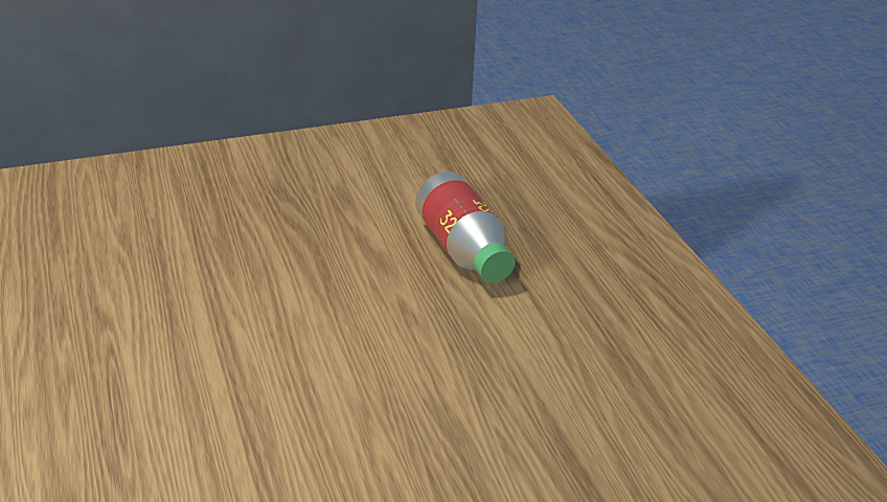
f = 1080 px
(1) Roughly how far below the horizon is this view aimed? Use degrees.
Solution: 36
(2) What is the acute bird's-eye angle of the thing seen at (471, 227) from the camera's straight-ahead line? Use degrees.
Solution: 25
